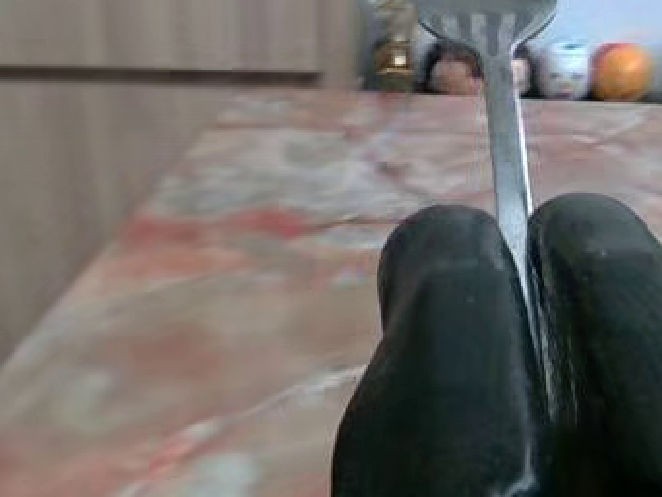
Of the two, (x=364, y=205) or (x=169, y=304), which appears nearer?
(x=169, y=304)

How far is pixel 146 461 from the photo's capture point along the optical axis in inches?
11.82

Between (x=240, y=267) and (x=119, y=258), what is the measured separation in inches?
2.82

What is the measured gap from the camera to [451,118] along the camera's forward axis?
0.724 m

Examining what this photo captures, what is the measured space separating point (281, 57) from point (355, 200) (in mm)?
409

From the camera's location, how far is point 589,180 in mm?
564

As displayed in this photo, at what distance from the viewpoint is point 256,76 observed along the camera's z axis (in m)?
0.908

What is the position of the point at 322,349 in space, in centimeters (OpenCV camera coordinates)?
(-0.4, 4.7, 36.7)

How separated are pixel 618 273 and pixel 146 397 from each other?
0.952 feet

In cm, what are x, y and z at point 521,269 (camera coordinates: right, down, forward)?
(2.4, 0.3, 9.6)

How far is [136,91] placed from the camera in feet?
3.046

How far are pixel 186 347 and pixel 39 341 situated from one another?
0.070m

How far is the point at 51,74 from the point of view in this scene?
0.930m

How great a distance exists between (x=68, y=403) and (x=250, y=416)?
0.077 metres

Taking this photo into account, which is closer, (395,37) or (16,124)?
(16,124)

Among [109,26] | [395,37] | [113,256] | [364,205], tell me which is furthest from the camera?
[395,37]

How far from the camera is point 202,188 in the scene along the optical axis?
56.0 centimetres

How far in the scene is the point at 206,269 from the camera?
0.445 meters

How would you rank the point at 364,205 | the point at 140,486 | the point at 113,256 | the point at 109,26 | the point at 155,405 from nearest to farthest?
the point at 140,486 → the point at 155,405 → the point at 113,256 → the point at 364,205 → the point at 109,26

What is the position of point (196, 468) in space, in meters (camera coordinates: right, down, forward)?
(-0.050, 0.082, 0.296)

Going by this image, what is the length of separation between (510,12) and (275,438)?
0.227 metres

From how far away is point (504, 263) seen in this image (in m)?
0.082

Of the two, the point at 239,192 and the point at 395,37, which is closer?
the point at 239,192
